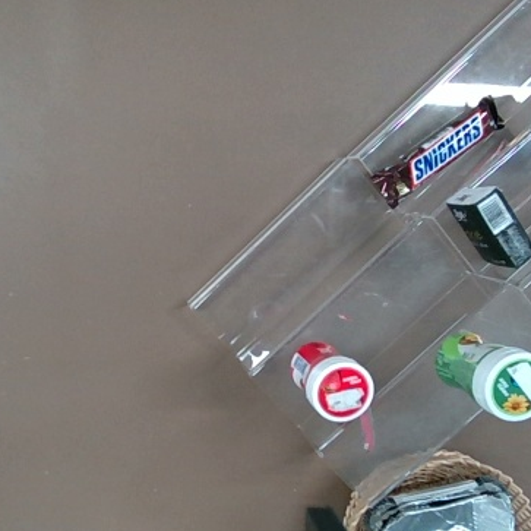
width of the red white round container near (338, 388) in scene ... 1.9 inches
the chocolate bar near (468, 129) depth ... 21.6 inches
